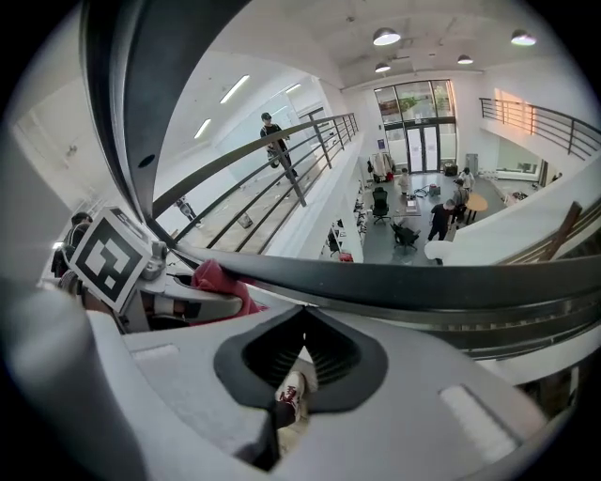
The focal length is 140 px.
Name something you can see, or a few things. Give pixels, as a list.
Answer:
- red cloth (219, 277)
- dark handrail (423, 287)

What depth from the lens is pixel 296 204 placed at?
61.60 inches

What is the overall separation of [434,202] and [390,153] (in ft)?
10.750

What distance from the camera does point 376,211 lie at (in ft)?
14.528

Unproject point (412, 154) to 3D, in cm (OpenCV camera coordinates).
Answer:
(523.1, -404.4, 529.2)

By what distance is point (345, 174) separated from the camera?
2335 millimetres

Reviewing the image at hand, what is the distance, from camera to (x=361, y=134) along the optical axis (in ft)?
15.234

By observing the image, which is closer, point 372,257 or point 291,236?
point 291,236

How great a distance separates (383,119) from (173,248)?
26.194ft

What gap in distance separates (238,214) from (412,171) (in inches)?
330.48

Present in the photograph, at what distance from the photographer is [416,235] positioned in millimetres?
3210

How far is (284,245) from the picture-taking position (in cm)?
130.7

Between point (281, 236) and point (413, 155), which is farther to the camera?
point (413, 155)

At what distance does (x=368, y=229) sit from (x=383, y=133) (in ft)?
15.242

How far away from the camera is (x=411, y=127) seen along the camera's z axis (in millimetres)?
4470

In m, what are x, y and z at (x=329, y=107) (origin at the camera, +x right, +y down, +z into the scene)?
(0.655, -3.520, 2.995)

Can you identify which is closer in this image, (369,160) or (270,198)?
(270,198)

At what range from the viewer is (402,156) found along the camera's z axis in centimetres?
557.8
